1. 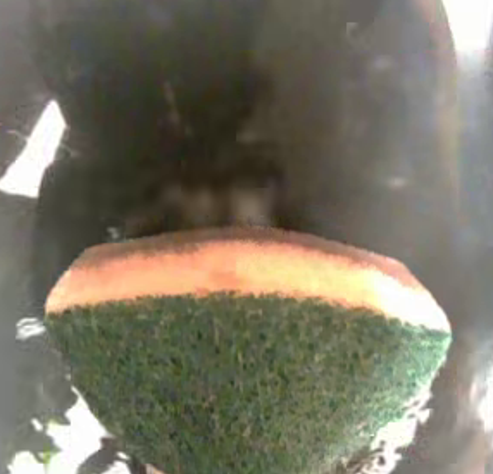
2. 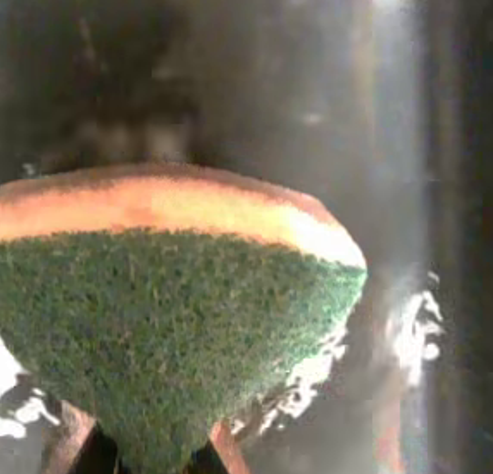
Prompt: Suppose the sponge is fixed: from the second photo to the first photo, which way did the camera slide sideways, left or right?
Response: left

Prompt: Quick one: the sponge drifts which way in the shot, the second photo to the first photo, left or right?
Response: right

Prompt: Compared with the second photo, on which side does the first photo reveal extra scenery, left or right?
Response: left

